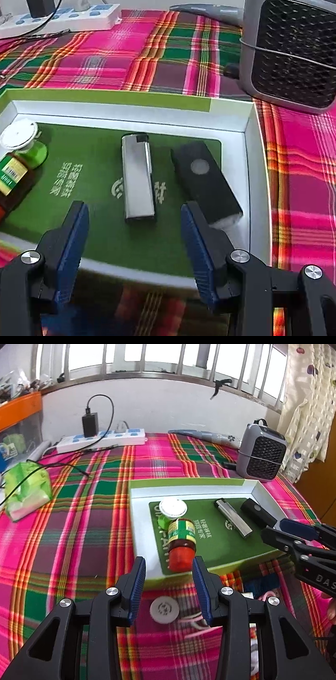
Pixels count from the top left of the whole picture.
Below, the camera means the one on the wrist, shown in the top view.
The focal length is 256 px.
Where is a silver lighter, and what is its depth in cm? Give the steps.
Location: (137, 177)
Opposite edges: (122, 178), (152, 177)
Span in the image = √((152 - 122)² + (178 - 177)²) = 30 px
Actual span ≈ 2.1 cm
Depth = focal length · actual span / span in the image = 256 · 2.1 / 30 = 17.9 cm
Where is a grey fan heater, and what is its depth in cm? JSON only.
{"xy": [298, 40], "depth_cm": 17.4}
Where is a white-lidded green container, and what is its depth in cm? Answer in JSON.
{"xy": [20, 136], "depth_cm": 19.1}
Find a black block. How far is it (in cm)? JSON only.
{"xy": [205, 183], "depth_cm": 15.8}
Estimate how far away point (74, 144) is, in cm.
22.2
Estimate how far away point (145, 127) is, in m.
0.226
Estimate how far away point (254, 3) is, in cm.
17.9
